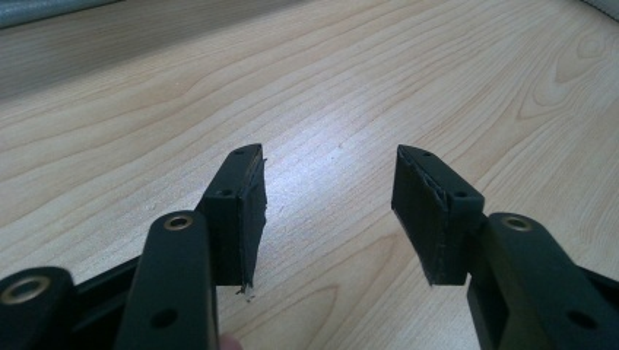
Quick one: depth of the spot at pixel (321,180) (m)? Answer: 0.160
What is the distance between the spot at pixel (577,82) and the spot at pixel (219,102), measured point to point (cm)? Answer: 28.6
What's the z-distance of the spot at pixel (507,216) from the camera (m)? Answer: 0.075
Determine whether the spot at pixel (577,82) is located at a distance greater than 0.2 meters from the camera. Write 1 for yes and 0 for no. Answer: 1
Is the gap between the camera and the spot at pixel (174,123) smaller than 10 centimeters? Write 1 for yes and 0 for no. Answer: 0
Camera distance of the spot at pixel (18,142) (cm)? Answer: 13.4
